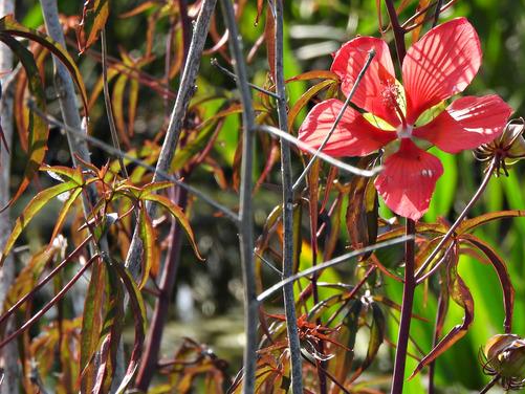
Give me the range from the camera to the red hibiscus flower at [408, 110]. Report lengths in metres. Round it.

1.34 metres

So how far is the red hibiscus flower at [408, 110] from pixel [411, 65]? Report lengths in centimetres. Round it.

4 centimetres

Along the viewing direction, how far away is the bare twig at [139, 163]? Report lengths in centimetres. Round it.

120 centimetres

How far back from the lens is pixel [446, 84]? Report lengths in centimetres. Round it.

132 centimetres

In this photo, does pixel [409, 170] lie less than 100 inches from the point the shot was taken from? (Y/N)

Y

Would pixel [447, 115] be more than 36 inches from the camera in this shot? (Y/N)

Y

